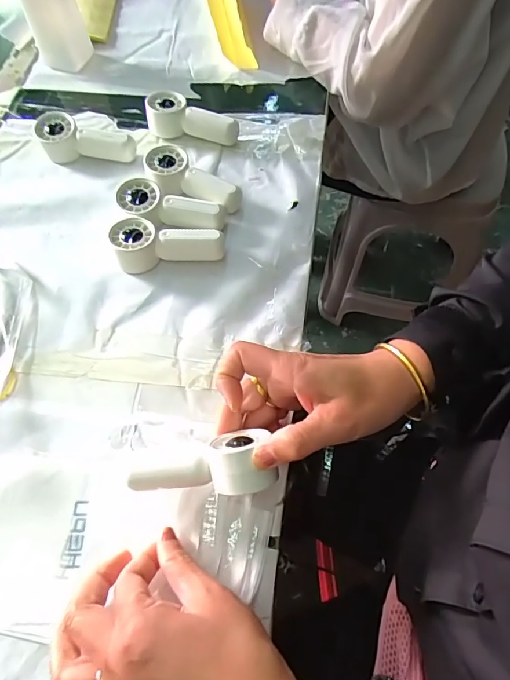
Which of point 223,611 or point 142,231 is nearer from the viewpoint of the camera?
point 223,611

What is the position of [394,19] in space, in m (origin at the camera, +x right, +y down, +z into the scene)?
(0.148, -0.339, 0.474)

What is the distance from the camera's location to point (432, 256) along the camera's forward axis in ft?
4.329

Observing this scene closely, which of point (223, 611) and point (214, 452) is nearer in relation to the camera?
point (223, 611)

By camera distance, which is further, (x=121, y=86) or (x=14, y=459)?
(x=121, y=86)

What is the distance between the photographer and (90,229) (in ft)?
1.566

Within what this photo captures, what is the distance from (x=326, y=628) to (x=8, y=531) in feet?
1.152

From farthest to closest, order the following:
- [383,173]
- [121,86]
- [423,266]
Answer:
[423,266] → [383,173] → [121,86]

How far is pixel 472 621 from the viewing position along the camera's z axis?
26.2 cm

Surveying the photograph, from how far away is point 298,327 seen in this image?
0.416m

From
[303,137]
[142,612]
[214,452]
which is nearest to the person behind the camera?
[142,612]

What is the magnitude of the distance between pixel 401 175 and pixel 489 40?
8.31 inches

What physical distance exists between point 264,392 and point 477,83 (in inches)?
20.94

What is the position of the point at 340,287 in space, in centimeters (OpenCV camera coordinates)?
(22.1, -13.5, 115.5)

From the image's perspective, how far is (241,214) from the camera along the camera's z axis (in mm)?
484

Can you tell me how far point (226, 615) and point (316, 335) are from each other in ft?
3.340

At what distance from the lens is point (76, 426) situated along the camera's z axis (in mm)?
378

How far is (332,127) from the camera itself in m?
0.775

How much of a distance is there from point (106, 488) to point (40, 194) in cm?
34.2

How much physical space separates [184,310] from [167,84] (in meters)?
0.354

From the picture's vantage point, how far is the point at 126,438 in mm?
369

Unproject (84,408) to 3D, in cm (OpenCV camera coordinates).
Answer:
(-14.7, 5.9, 38.6)

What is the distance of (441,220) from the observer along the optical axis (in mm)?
882
